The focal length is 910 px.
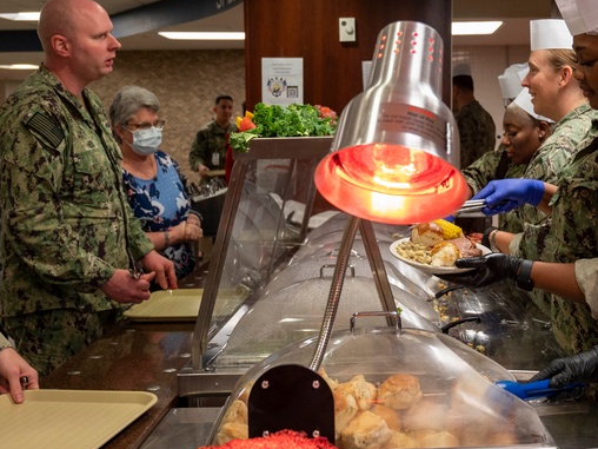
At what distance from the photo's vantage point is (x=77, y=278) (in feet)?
9.87

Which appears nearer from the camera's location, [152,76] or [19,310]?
[19,310]

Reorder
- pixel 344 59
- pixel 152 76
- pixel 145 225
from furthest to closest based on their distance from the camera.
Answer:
pixel 152 76
pixel 344 59
pixel 145 225

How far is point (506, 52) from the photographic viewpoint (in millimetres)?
17169

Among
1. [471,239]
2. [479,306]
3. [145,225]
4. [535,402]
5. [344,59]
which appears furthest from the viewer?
[344,59]

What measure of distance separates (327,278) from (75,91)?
1422 millimetres

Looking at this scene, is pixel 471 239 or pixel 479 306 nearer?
pixel 479 306

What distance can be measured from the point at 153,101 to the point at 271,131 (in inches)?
80.4

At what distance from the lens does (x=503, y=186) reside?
298cm

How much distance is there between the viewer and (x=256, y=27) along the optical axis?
21.6 feet

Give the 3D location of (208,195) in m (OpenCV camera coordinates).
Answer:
(-0.59, -0.19, 5.94)

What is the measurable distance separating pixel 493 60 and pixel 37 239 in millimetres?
15284

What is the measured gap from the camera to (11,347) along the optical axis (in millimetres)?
2306

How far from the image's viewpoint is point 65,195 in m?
3.14

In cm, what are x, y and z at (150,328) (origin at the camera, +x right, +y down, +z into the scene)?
(-51, 36, 311)

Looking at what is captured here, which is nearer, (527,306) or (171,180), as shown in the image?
(527,306)

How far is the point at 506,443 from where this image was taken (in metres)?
1.53

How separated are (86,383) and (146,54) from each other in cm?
1506

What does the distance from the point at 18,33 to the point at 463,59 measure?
28.1 feet

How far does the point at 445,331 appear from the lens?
8.08 feet

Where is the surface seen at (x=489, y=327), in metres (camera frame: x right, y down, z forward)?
(0.57, 0.31, 2.75)

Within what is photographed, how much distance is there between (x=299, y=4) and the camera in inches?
259

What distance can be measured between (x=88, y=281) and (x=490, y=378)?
1.69 metres
